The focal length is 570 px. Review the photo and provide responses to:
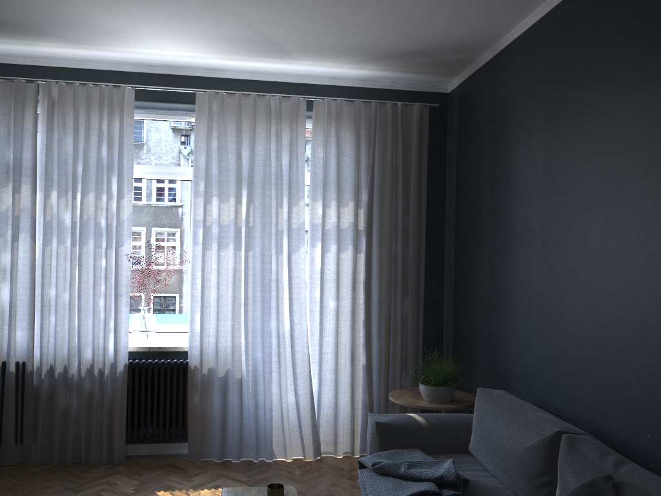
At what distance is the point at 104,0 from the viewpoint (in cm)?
332

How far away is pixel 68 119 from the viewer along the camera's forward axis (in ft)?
13.7

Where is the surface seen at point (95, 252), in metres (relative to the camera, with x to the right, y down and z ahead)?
(-1.71, -0.04, 4.17)

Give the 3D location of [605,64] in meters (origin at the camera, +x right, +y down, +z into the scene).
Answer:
(1.30, -0.91, 2.71)

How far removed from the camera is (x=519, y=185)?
11.5 feet

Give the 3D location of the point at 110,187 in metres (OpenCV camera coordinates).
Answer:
(-1.61, -0.51, 4.18)

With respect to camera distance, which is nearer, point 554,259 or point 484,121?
point 554,259

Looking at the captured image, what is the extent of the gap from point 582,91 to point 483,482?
2026 millimetres

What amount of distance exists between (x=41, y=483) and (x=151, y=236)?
75.7 inches

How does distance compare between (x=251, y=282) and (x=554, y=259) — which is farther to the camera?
(x=251, y=282)

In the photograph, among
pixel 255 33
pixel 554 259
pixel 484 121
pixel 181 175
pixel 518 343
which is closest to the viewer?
pixel 554 259

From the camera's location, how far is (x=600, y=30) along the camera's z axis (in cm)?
275

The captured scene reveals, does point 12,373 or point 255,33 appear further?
point 12,373

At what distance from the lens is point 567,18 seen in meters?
3.03

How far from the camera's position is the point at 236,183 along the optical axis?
4.32 meters

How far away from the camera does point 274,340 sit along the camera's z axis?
14.3 ft

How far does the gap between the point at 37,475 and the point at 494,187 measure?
12.2 ft

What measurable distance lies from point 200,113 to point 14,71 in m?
1.42

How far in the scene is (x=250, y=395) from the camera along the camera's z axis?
4304 millimetres

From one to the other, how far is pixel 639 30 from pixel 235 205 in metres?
2.85

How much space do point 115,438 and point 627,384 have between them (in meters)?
3.41

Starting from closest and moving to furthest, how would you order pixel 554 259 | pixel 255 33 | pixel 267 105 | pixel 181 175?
pixel 554 259
pixel 255 33
pixel 267 105
pixel 181 175

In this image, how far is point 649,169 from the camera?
2.40m
